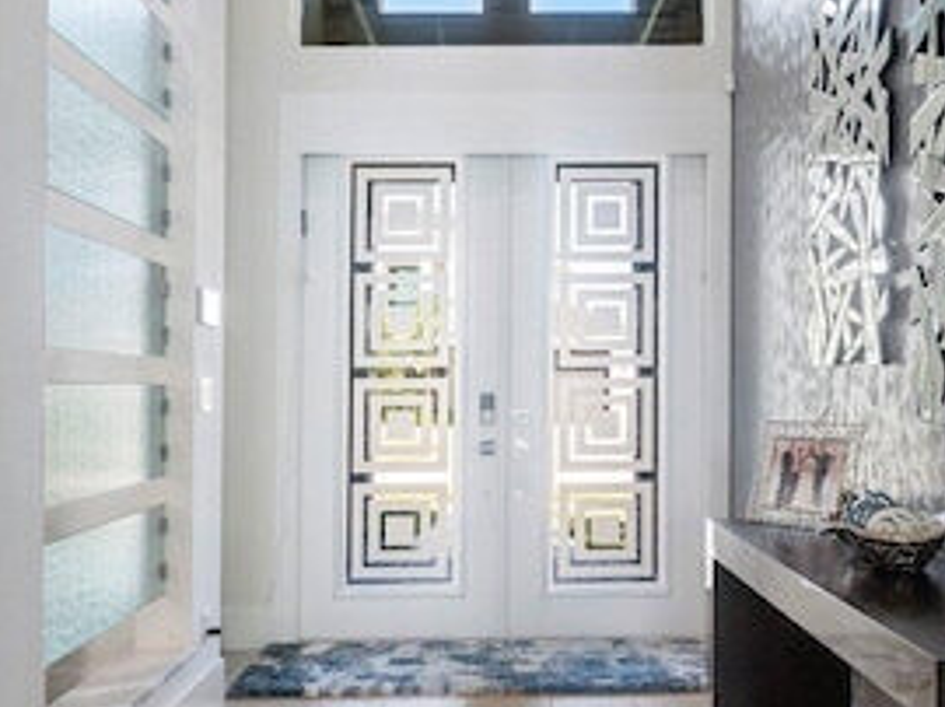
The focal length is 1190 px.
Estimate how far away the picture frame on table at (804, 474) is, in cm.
328.1
